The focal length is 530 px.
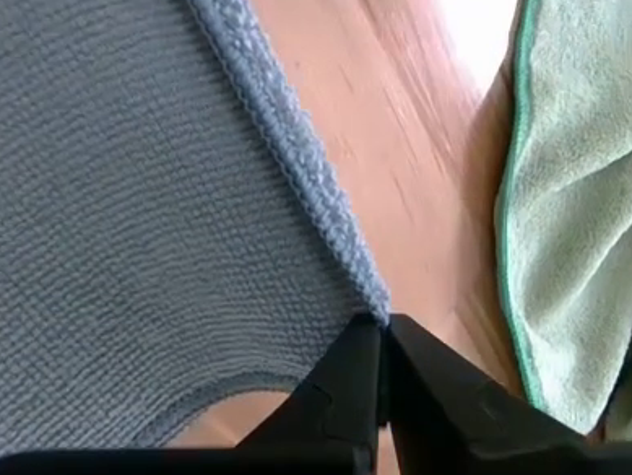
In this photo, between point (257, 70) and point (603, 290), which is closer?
point (257, 70)

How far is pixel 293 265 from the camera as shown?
0.418 ft

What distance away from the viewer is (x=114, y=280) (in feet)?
0.398

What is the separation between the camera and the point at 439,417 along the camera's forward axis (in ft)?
0.215

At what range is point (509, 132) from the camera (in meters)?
0.205

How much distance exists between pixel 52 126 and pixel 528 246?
17.1cm

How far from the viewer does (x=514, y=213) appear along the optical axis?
0.656 ft

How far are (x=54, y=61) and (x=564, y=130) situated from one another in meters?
0.182

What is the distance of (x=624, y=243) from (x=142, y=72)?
21.0cm

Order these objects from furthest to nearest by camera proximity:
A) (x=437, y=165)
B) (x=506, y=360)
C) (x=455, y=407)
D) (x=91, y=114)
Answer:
(x=506, y=360) → (x=437, y=165) → (x=91, y=114) → (x=455, y=407)

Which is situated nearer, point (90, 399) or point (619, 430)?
point (90, 399)

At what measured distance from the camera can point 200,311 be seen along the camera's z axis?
0.127 m

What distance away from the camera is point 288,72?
15.3 cm

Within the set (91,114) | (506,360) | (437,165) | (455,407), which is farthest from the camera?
(506,360)

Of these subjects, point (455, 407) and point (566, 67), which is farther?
point (566, 67)

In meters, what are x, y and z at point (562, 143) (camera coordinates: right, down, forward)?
(0.099, -0.037, 0.207)

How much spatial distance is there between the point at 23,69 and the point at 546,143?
17.9cm

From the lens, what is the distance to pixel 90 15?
116 millimetres

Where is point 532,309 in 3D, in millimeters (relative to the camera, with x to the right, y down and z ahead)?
(87, 29, 207)

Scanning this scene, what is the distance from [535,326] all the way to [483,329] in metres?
0.022

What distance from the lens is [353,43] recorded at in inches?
6.47

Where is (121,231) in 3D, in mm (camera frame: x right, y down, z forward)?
(-44, -1, 121)

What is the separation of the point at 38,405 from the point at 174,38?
0.285 feet
